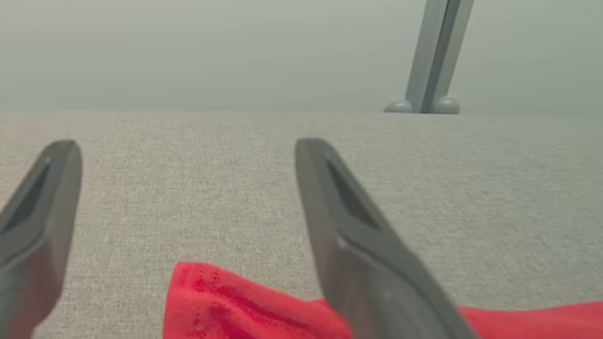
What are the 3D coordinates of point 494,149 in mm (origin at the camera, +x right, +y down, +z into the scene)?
(141, -16, 436)

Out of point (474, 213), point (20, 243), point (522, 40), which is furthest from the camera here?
point (522, 40)

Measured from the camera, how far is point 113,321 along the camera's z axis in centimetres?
24.9

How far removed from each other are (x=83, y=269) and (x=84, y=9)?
0.487 m

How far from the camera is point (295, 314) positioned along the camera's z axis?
0.674ft

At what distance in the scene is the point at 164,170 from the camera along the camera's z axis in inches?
14.19

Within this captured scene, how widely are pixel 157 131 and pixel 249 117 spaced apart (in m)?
0.081

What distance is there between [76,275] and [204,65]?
496 millimetres

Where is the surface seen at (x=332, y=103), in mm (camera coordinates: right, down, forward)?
(43, -96, 792)

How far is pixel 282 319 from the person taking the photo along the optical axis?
20.7 centimetres

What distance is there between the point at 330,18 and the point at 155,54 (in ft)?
0.784

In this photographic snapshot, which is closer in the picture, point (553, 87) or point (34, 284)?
point (34, 284)

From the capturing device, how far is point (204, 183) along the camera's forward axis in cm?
35.0

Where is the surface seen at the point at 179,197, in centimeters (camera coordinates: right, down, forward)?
(-7.6, 1.8, 33.6)

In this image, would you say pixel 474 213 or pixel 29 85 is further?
pixel 29 85

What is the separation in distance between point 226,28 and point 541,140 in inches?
15.89

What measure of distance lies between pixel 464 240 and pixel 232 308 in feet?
0.570

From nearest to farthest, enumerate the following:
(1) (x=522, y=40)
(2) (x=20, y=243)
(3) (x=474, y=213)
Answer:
(2) (x=20, y=243) → (3) (x=474, y=213) → (1) (x=522, y=40)

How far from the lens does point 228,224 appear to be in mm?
318

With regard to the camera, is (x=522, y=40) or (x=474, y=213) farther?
(x=522, y=40)

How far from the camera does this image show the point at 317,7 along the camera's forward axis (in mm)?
708

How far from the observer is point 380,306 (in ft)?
0.246

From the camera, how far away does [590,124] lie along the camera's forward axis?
50.2 centimetres
